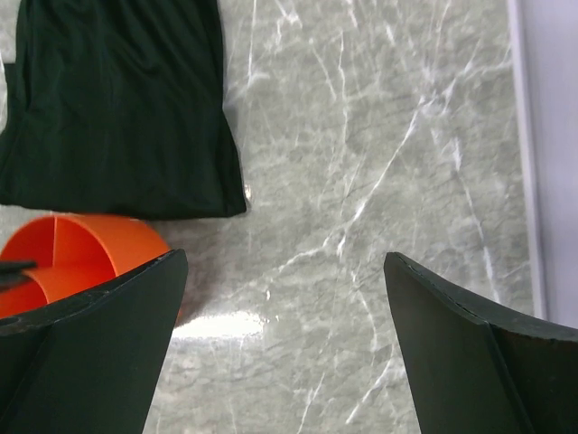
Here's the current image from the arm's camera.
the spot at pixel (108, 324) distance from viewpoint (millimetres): 90
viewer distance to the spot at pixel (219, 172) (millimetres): 346
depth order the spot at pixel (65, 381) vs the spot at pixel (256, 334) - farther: spot at pixel (256, 334)
